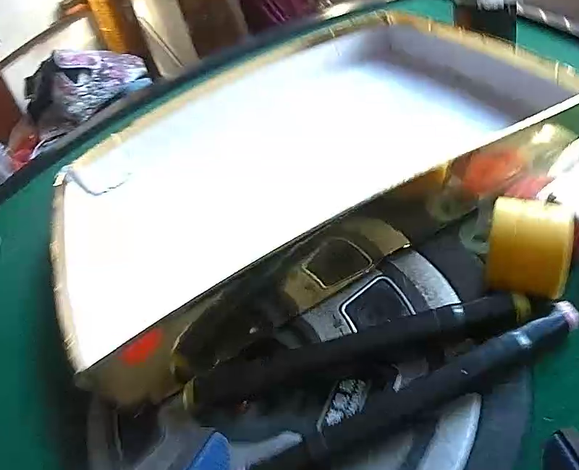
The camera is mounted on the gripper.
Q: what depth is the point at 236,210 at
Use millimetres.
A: Roughly 273 millimetres.
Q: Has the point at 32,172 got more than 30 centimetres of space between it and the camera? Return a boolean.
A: True
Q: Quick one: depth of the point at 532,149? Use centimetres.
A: Roughly 21 centimetres.
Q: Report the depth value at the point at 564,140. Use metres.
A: Roughly 0.22 metres.
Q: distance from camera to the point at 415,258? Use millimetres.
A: Roughly 205 millimetres.
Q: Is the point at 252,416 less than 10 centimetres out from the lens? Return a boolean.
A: False
